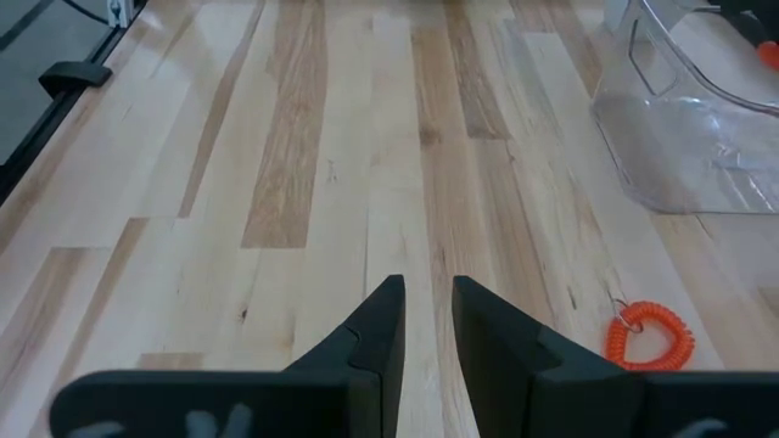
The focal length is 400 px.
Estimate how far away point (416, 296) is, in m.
0.259
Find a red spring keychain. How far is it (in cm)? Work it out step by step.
Position in the image: (642, 310)
Edges: (607, 333), (692, 340)
Apparent size = √((692 − 607)² + (340 − 333)²) = 85 px
Physical size ≈ 5.3 cm
Depth = focal length × physical size / apparent size = 400 × 5.3 / 85 = 24.9 cm
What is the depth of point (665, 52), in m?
0.264
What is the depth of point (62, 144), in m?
0.331
